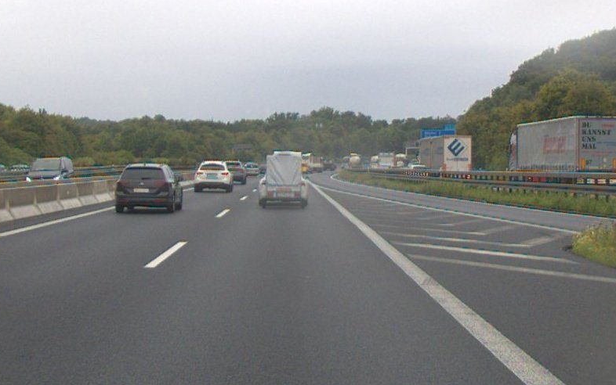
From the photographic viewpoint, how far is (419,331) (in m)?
11.8

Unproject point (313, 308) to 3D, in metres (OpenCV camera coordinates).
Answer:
(0.06, 1.18, 13.46)

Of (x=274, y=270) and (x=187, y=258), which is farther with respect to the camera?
(x=187, y=258)

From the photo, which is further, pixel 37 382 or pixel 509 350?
pixel 509 350

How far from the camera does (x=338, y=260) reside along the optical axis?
65.5ft

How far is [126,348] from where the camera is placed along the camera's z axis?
415 inches

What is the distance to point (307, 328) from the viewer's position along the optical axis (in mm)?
11903

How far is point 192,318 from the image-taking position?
12.7m

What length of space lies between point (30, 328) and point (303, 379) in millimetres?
3621

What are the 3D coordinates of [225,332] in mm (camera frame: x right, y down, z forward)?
(-763, 1228, 11710)

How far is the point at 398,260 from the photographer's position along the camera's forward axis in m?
20.4

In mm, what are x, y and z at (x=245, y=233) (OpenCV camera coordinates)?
(-1367, 856, 27849)

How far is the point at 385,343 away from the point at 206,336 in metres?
1.61

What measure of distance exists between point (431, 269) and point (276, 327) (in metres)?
7.25

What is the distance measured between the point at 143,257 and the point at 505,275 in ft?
19.4

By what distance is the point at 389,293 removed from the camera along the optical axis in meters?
14.9

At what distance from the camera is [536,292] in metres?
15.3

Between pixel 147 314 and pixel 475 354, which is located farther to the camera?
pixel 147 314

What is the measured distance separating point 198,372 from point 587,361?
3.02 metres

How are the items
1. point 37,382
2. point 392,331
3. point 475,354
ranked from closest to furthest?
point 37,382 < point 475,354 < point 392,331

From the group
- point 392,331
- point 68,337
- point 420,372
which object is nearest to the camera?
point 420,372

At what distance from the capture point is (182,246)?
23.4 meters

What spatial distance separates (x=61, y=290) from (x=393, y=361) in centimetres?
657
